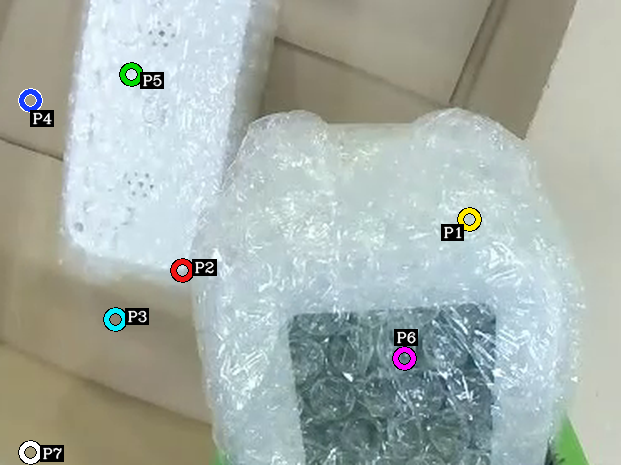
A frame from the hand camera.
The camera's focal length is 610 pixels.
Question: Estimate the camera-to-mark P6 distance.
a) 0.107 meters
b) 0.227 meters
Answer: a

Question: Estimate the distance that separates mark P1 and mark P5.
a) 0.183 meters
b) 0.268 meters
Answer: a

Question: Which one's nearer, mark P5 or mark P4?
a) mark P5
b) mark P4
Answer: a

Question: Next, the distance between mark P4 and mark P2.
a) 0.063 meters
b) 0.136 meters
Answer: b

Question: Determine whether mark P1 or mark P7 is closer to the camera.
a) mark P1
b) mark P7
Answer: a

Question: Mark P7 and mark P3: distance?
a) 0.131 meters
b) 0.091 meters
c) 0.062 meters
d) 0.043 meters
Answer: b

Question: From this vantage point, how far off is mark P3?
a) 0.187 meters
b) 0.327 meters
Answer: b

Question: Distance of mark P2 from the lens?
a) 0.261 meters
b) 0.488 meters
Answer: a

